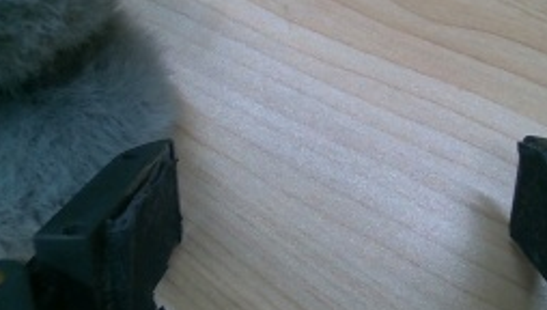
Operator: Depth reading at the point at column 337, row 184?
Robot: 4.5 inches
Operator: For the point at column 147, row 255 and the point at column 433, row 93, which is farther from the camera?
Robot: the point at column 433, row 93
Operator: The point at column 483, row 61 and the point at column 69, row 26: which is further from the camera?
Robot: the point at column 483, row 61
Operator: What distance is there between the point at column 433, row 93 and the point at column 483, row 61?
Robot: 0.7 inches
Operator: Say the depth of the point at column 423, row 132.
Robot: 4.6 inches
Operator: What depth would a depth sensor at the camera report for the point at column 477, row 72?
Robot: 4.9 inches
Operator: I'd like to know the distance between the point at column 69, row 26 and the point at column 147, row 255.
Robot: 1.9 inches
